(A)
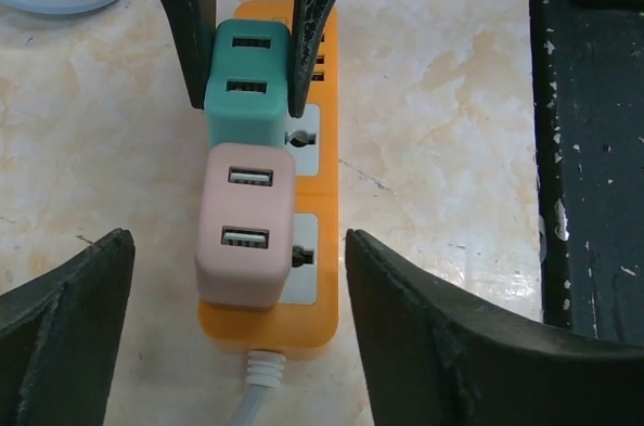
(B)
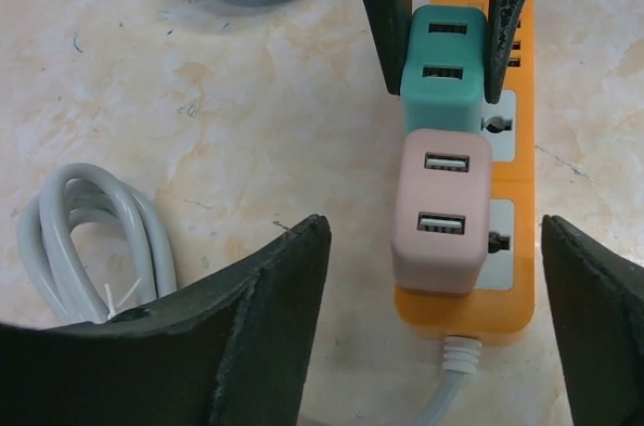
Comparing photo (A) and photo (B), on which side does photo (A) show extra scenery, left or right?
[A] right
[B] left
[A]
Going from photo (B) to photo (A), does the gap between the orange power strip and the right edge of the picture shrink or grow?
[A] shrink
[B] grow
[B]
